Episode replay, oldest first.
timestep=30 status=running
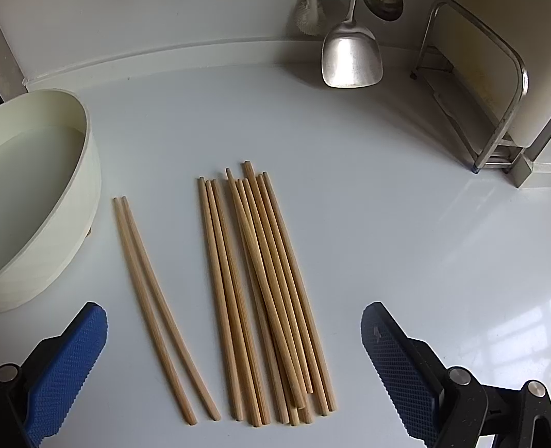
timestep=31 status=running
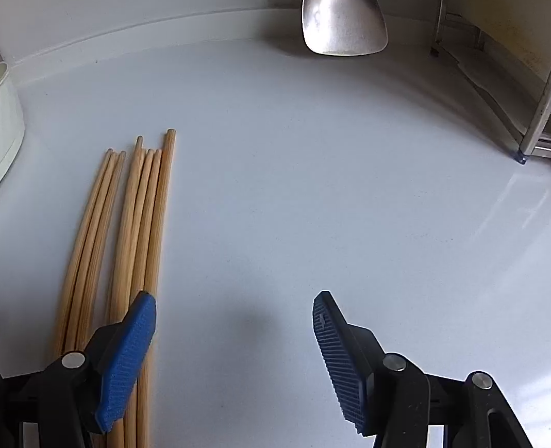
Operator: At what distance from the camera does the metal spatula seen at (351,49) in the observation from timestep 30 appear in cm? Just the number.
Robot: 37
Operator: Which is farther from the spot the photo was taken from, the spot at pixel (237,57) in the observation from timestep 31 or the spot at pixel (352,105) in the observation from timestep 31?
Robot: spot at pixel (237,57) in the observation from timestep 31
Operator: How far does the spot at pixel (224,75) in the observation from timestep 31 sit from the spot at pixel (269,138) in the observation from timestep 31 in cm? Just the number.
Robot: 12
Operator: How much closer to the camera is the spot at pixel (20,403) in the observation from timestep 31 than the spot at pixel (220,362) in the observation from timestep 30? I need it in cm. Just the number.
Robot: 18
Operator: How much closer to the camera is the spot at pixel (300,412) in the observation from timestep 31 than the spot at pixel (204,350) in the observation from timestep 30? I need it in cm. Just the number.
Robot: 12
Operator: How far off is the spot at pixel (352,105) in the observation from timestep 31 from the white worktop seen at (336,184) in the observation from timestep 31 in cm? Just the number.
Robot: 10
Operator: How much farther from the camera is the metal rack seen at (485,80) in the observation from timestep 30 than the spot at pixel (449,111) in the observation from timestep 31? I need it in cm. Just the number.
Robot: 7
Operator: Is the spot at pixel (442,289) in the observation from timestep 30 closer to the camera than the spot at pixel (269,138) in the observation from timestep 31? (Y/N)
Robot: N
